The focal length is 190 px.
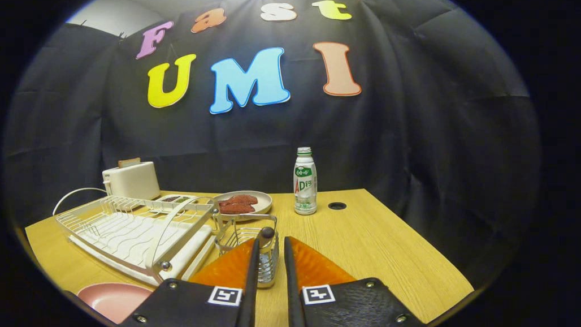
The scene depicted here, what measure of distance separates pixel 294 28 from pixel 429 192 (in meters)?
0.976

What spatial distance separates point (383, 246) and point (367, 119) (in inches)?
21.53

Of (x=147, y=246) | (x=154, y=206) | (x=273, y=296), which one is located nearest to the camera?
(x=273, y=296)

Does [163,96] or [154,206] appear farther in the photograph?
[163,96]

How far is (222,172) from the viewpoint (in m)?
0.711

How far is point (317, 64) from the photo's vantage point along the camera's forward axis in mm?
630

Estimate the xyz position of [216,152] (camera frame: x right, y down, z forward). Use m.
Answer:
(-0.299, -0.052, 0.705)

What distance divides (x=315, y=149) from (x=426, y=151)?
453 millimetres

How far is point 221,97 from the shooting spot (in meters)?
0.677

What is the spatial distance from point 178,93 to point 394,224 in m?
0.980

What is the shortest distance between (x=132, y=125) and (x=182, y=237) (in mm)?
887

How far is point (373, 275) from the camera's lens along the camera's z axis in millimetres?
206

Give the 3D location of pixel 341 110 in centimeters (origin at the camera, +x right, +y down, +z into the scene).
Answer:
(19.3, -22.9, 65.3)

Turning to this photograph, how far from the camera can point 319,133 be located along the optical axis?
0.664 metres

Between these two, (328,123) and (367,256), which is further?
(328,123)

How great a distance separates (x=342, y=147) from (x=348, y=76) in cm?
32.8

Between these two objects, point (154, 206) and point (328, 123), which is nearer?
point (154, 206)

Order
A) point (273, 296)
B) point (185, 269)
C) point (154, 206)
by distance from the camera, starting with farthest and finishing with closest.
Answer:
point (154, 206)
point (185, 269)
point (273, 296)

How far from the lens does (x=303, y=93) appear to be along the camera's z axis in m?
0.644

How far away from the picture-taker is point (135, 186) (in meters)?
0.476

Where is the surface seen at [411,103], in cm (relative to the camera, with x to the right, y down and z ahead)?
(51.2, -28.7, 61.6)

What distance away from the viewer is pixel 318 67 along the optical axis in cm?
63.2

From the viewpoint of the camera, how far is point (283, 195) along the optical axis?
65.9cm
